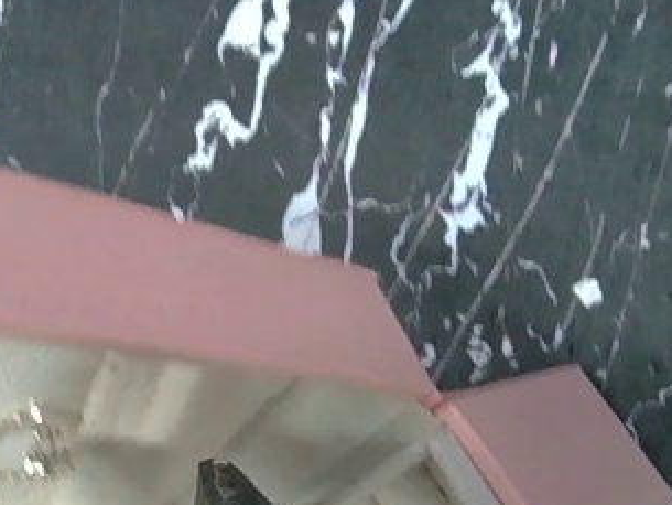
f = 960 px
The Euclidean distance from the surface at x=199, y=100 to the surface at x=243, y=398 measures 16.6 centimeters.
The z-distance from the camera to the surface at x=243, y=398 is 15.0 centimeters.
The surface at x=549, y=230 appears at a camera distance of 24.7 centimeters.
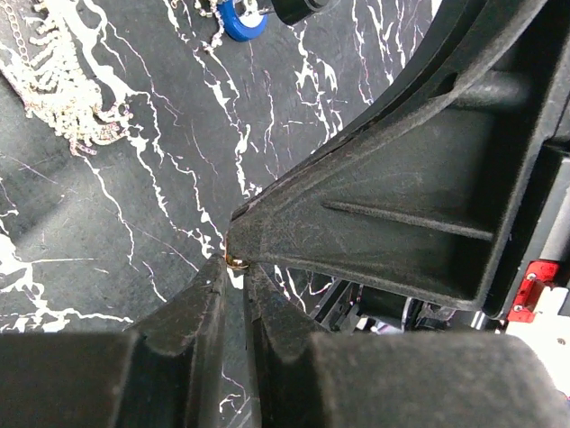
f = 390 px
The Euclidean distance from the surface at x=473, y=83 to the surface at x=289, y=162 measures 21.7 centimeters.
The z-distance from the camera to the surface at x=233, y=401 is 32.3 centimeters.
The surface at x=200, y=93 appears at a camera distance of 23.3 centimeters.
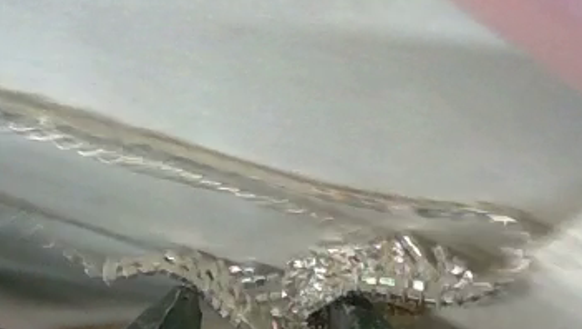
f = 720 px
The Euclidean distance from the surface at x=413, y=326 to the surface at x=151, y=233 measures 5.2 centimeters.
The z-distance from the camera to the surface at x=247, y=313 is 13.9 centimeters.
The surface at x=196, y=276 appears at a camera distance of 14.1 centimeters.
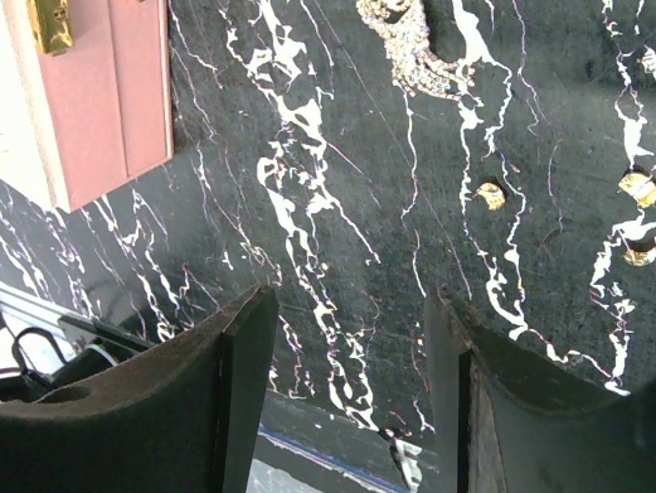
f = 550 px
The Euclidean distance from the surface at x=476, y=10 to the table at x=344, y=114 measures 8.4 centimeters.
The z-distance from the camera to the table at x=344, y=114 is 26.6 centimeters.
The surface at x=15, y=202 appears at a camera distance of 56.9 centimeters.
